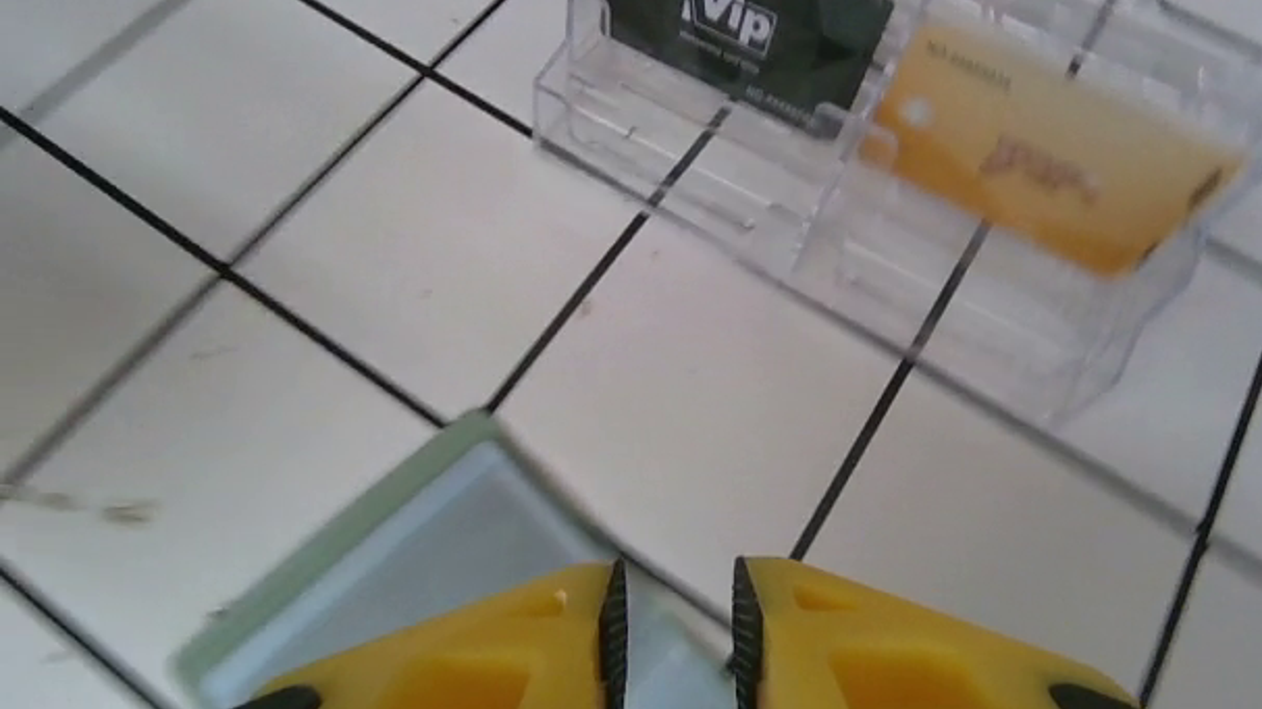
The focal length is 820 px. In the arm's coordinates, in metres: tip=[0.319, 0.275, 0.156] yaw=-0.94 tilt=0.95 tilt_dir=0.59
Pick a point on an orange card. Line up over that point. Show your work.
Orange card: at (1050, 169)
Where the gripper would land: (654, 676)
Gap right in the image ≈ 0.111 m
Gap up in the image ≈ 0.127 m
Image right, in the arm's axes = (cos(yaw), sin(yaw)) = (cos(-0.94), sin(-0.94)) = (0.590, -0.808)
Image up, in the arm's axes = (-sin(yaw), cos(yaw)) = (0.808, 0.590)
Move = gap right * image right + gap up * image up = 0.111 * (0.590, -0.808) + 0.127 * (0.808, 0.590) = (0.168, -0.015) m
New position = tip + move = (0.319, 0.275) + (0.168, -0.015) = (0.487, 0.260) m
Distance to move = sqrt(0.168^2 + (-0.015)^2) = 0.169 m
Lined up already (within 0.02 m)? 0.169 >= 0.02, so no
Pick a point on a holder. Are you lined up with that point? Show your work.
Holder: at (718, 179)
Where the gripper would land: (654, 676)
Gap right in the image ≈ 0.022 m
Gap up in the image ≈ 0.157 m
Image right, in the arm's axes = (cos(yaw), sin(yaw)) = (cos(-0.94), sin(-0.94)) = (0.590, -0.808)
Image up, in the arm's axes = (-sin(yaw), cos(yaw)) = (0.808, 0.590)
Move = gap right * image right + gap up * image up = 0.022 * (0.590, -0.808) + 0.157 * (0.808, 0.590) = (0.140, 0.075) m
New position = tip + move = (0.319, 0.275) + (0.140, 0.075) = (0.459, 0.350) m
Distance to move = sqrt(0.140^2 + 0.075^2) = 0.159 m
Lined up (within 0.02 m)? 0.159 >= 0.02, so no
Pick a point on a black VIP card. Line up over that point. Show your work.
Black VIP card: at (745, 19)
Where the gripper would land: (654, 676)
Gap right in the image ≈ 0.027 m
Gap up in the image ≈ 0.179 m
Image right, in the arm's axes = (cos(yaw), sin(yaw)) = (cos(-0.94), sin(-0.94)) = (0.590, -0.808)
Image up, in the arm's axes = (-sin(yaw), cos(yaw)) = (0.808, 0.590)
Move = gap right * image right + gap up * image up = 0.027 * (0.590, -0.808) + 0.179 * (0.808, 0.590) = (0.161, 0.084) m
New position = tip + move = (0.319, 0.275) + (0.161, 0.084) = (0.480, 0.359) m
Distance to move = sqrt(0.161^2 + 0.084^2) = 0.182 m
Lined up already (within 0.02 m)? 0.182 >= 0.02, so no
